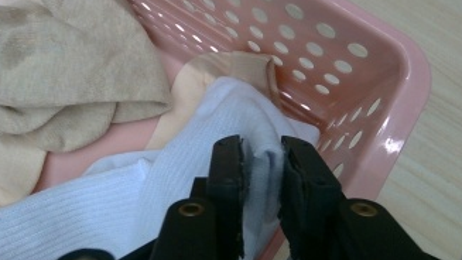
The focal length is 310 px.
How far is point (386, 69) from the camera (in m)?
0.119
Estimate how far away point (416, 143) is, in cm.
18.9
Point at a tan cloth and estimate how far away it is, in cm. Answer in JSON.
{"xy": [50, 69], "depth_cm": 16.3}
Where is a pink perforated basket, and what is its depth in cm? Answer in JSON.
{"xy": [353, 72], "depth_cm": 13.8}
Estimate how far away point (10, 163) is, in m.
0.179
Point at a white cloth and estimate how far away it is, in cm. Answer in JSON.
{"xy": [102, 211], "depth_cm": 15.4}
